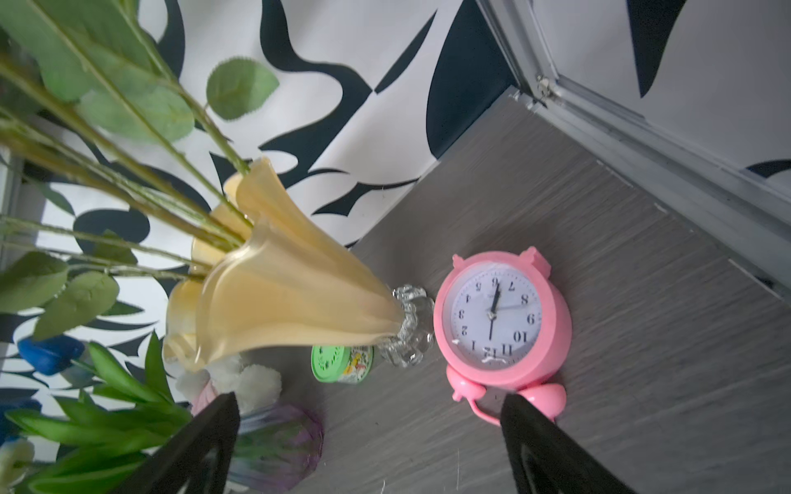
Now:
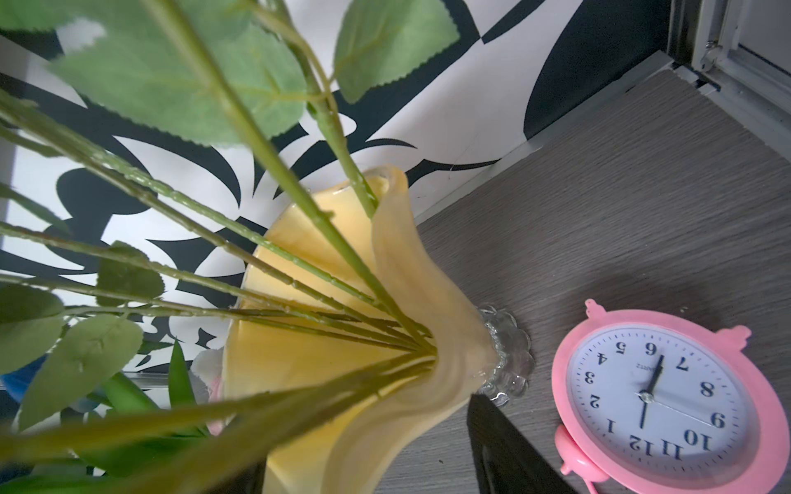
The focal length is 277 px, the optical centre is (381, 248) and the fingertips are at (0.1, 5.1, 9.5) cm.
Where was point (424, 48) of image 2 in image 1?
[266, 92]
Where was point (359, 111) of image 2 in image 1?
[298, 150]
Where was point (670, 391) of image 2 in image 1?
[505, 307]
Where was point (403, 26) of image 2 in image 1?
[254, 82]
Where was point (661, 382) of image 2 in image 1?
[500, 303]
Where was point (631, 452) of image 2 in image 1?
[485, 359]
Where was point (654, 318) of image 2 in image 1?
[490, 256]
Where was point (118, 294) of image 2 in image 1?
[103, 259]
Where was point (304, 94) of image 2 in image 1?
[192, 115]
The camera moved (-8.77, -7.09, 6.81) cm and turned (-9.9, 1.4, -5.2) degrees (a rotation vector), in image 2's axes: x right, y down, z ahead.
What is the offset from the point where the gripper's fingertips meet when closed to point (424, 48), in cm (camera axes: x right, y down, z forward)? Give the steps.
In image 1: (266, 92)
Lens distortion: small
Corrected for the turn = (266, 92) rotated by (9.9, -1.4, 5.2) degrees = (261, 7)
Shift in x = 261 − 424 = -163 px
Pixels from centre = 261 − 381 = -120 px
Depth = (focal length × move right − pixels from centre × move ahead) / shift = (277 × (-8.77) − (-120) × 6.81) / (-163) = (-2429.29 − (-817.2)) / (-163) = -1612.09 / (-163) = 9.9 cm
Right of the camera ≈ 1.5 cm
Down from the camera ≈ -6.7 cm
From the fingertips = (right, down, depth) − fingertips = (1.5, -6.7, 9.9) − (0.1, 5.1, 9.5) = (1.4, -11.8, 0.4) cm
Would the fingertips close on that exact spot? no
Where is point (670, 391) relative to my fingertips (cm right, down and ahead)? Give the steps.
In image 1: (505, 307)
Lens distortion: small
Corrected for the turn = (505, 307) rotated by (9.9, -1.4, 5.2) degrees = (491, 268)
Shift in x = 491 − 670 = -179 px
Pixels from centre = 491 − 381 = 110 px
Depth = (focal length × move right − pixels from centre × move ahead) / shift = (277 × (-8.77) − 110 × 6.81) / (-179) = (-2429.29 − 749.1) / (-179) = -3178.39 / (-179) = 17.8 cm
Right of the camera ≈ 18.7 cm
Down from the camera ≈ 8.6 cm
From the fingertips = (right, down, depth) − fingertips = (18.7, 8.6, 17.8) − (0.1, 5.1, 9.5) = (18.6, 3.5, 8.3) cm
Would the fingertips close on that exact spot? no
